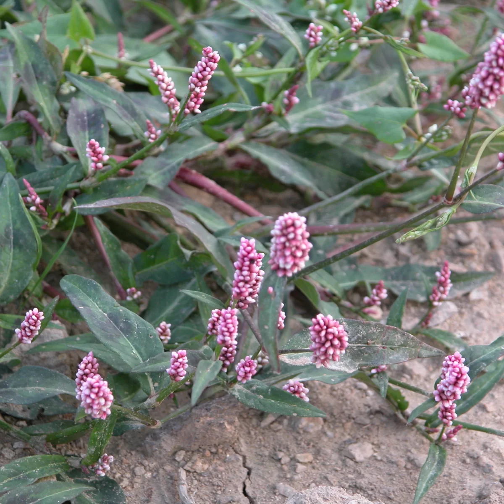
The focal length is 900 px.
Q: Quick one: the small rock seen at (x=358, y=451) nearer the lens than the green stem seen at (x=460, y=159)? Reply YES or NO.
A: NO.
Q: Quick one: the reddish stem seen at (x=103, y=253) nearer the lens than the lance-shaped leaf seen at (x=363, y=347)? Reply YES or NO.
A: NO.
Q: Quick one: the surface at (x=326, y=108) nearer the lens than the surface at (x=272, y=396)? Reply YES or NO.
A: NO.
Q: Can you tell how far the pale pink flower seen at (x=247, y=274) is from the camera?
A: About 24 cm.
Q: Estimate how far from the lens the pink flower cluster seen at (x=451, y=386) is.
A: About 27 cm.
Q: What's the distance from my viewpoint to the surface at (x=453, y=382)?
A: About 27 cm.
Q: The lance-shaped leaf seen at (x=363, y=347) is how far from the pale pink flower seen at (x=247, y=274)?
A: About 5 cm.
